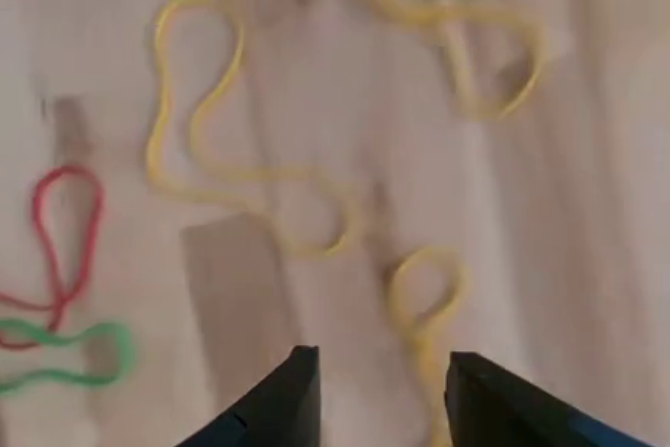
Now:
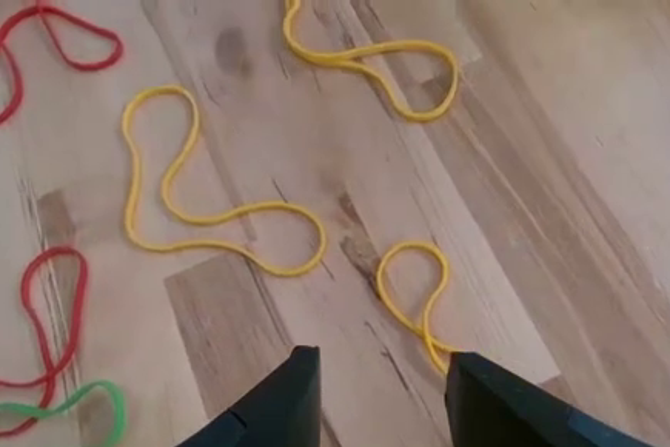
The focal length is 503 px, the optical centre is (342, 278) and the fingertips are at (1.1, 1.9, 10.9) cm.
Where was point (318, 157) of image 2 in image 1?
[362, 132]
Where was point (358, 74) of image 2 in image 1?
[432, 40]
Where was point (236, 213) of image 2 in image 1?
[263, 174]
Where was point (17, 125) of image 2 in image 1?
[32, 2]
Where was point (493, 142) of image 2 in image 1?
[549, 154]
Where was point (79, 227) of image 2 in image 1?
[96, 147]
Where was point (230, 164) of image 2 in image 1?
[268, 114]
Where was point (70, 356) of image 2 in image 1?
[79, 289]
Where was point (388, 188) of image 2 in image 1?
[428, 185]
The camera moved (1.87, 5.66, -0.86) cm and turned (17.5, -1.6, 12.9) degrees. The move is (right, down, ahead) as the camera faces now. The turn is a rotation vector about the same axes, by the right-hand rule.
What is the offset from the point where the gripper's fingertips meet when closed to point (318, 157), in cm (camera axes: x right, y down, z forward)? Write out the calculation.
Match in image 1: (362, 132)
Lens distortion: small
With the camera's turn undone = (362, 132) rotated by (-17.5, 1.6, -12.9) degrees = (360, 286)
Shift in y = 286 - 157 = 129 px
Pixels from centre = 286 - 278 = 8 px
Depth = (focal length × move down - pixels from centre × move ahead) / shift = (503 × 5.66 - 8 × (-0.86)) / 129 = (2846.98 - (-6.88)) / 129 = 2853.86 / 129 = 22.1 cm
Right of the camera = (x - centre x) × depth / focal length = (318 - 342) × 22.1 / 503 = -1.1 cm
Down from the camera = (y - centre y) × depth / focal length = (157 - 278) × 22.1 / 503 = -5.3 cm
From the fingertips = (right, down, depth) - fingertips = (-1.1, -5.3, 22.1) - (1.1, 1.9, 10.9) = (-2.2, -7.2, 11.2) cm
Between the fingers? no
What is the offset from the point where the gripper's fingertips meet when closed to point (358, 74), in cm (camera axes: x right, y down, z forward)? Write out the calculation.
Match in image 1: (432, 40)
Lens distortion: small
With the camera's turn undone = (432, 40) rotated by (-17.5, 1.6, -12.9) degrees = (403, 193)
Shift in y = 193 - 74 = 119 px
Pixels from centre = 193 - 278 = -85 px
Depth = (focal length × move down - pixels from centre × move ahead) / shift = (503 × 5.66 - (-85) × (-0.86)) / 119 = (2846.98 - 73.1) / 119 = 2773.88 / 119 = 23.3 cm
Right of the camera = (x - centre x) × depth / focal length = (358 - 342) × 23.3 / 503 = 0.7 cm
Down from the camera = (y - centre y) × depth / focal length = (74 - 278) × 23.3 / 503 = -9.4 cm
From the fingertips = (right, down, depth) - fingertips = (0.7, -9.4, 23.3) - (1.1, 1.9, 10.9) = (-0.4, -11.3, 12.4) cm
Between the fingers? no
